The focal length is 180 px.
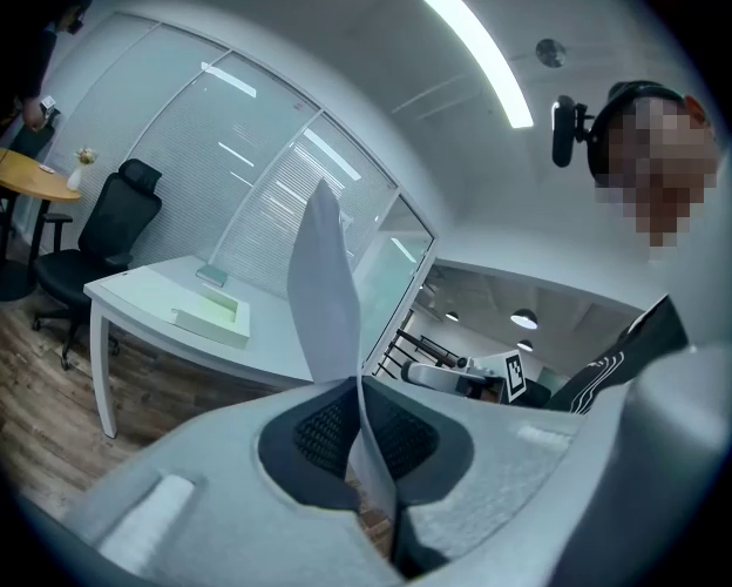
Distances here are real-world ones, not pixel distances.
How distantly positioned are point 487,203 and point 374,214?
1.867 m

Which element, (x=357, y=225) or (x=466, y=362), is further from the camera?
(x=357, y=225)

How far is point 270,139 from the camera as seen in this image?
3.370 feet

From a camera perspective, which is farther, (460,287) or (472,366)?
(460,287)

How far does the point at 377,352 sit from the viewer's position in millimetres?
2255

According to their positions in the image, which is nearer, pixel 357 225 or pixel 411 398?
pixel 411 398

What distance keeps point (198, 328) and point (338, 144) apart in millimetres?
1742

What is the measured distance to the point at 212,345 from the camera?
0.429m

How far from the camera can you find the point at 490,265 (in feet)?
5.946

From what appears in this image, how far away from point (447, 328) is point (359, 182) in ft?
18.805

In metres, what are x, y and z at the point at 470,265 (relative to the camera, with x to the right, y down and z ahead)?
(1.315, -0.343, 2.023)

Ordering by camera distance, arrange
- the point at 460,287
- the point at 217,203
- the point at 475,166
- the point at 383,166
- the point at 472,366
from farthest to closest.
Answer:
the point at 460,287
the point at 475,166
the point at 383,166
the point at 217,203
the point at 472,366

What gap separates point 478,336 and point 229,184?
6522 millimetres

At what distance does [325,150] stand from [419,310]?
5132 mm

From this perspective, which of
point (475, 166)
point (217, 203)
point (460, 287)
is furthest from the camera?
point (460, 287)

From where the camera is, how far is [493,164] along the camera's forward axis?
1718 mm

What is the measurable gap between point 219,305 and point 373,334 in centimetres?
180.8

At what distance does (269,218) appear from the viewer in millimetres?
1214

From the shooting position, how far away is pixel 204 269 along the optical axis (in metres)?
0.823

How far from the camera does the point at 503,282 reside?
138.55 inches

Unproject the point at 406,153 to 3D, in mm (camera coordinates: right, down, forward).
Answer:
(478, -1636, 1719)

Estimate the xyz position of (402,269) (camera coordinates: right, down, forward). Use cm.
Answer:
(47.6, -31.0, 224.3)

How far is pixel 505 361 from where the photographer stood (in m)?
0.209
